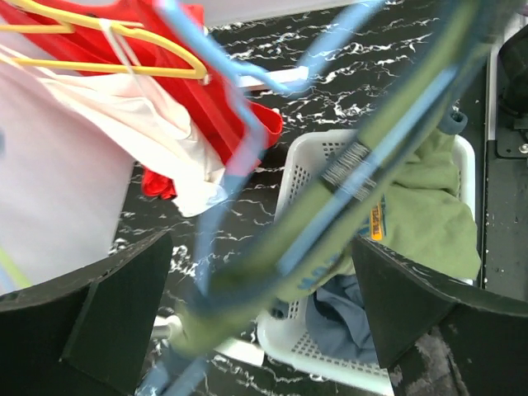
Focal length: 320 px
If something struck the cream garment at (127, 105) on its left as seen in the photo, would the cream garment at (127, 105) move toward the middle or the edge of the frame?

The middle

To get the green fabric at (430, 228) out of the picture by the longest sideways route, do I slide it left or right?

Left

